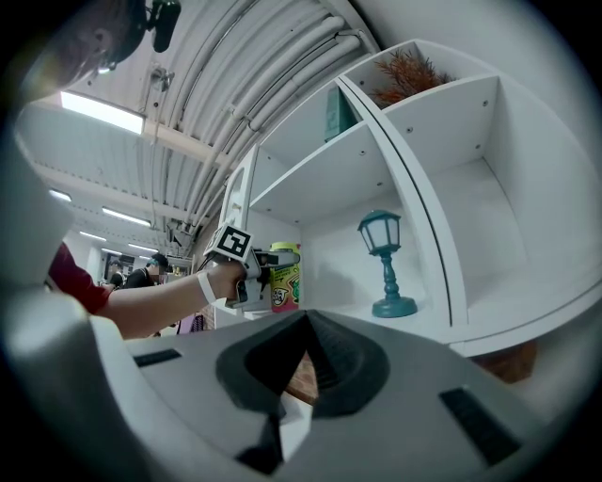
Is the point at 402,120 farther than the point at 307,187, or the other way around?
the point at 307,187

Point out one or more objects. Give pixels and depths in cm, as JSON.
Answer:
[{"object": "cup", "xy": [285, 276], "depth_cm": 33.5}]

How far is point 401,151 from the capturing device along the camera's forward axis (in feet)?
0.493

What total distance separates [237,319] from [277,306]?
38.5 cm

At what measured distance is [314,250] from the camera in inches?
20.56

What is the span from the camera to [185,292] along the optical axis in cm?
20.6

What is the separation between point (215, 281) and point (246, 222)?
0.217m

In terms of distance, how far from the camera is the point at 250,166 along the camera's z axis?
1.582 feet

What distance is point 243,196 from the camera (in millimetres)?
440

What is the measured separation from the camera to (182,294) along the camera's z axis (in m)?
0.201

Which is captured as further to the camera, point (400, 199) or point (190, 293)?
point (400, 199)

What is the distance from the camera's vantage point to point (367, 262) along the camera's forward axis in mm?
384

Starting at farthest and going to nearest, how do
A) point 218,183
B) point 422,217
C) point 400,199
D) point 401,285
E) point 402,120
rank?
point 218,183 → point 400,199 → point 401,285 → point 402,120 → point 422,217

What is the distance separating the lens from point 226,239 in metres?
0.248

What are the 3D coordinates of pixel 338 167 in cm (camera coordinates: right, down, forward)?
(7.7, -16.2, 29.6)

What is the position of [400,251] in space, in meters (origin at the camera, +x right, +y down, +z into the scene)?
(0.252, 0.034, 0.329)

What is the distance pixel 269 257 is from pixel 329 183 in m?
0.235

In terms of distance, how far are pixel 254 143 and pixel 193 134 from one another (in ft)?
3.134
